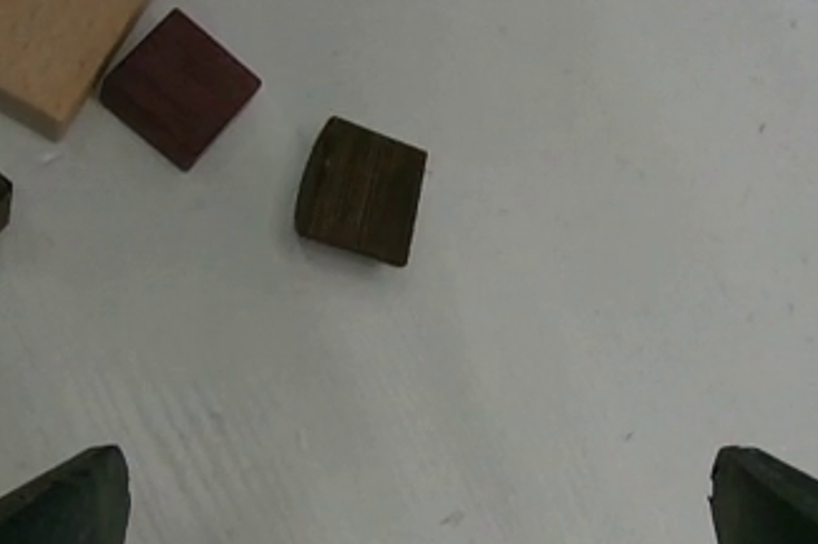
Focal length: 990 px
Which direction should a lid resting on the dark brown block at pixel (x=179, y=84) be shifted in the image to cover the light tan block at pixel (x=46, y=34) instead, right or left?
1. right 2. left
2

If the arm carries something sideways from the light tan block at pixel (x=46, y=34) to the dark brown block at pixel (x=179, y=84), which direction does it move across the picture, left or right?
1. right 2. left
1

